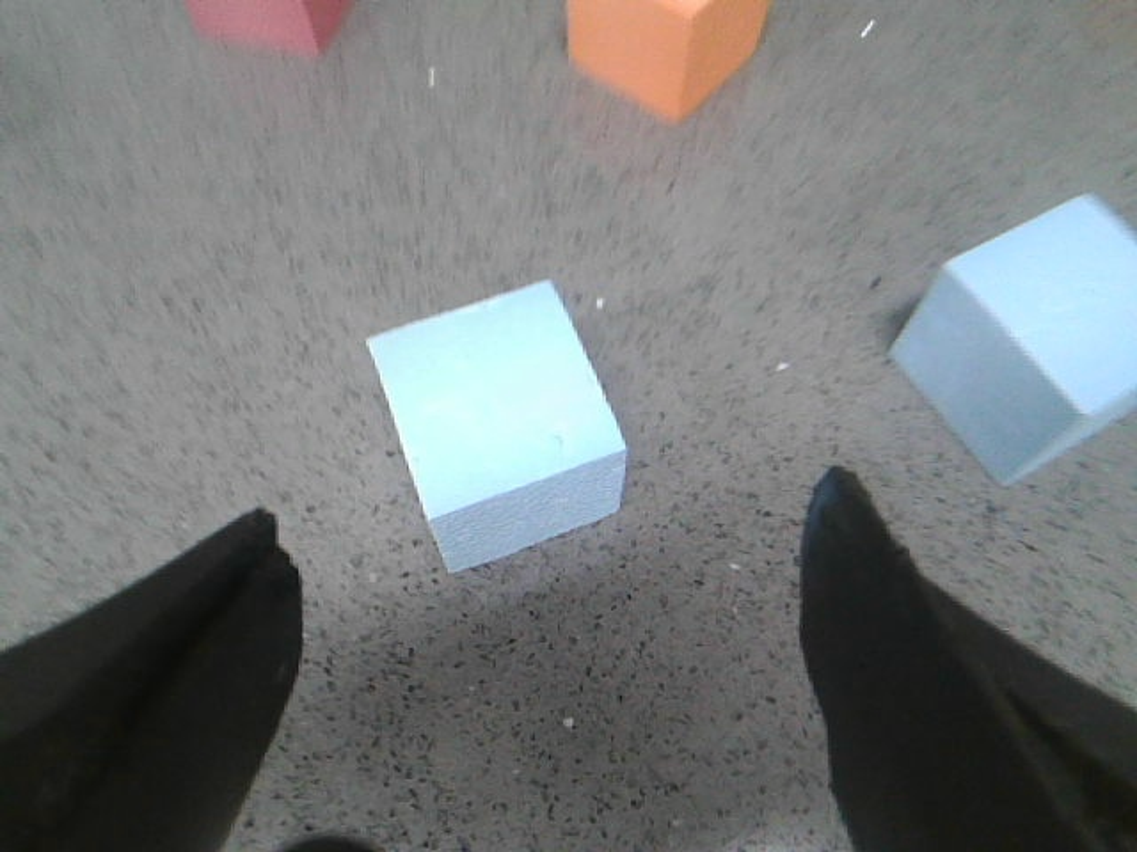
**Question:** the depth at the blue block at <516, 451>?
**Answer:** About 10 inches.

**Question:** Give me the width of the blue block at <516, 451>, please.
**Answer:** About 2 inches.

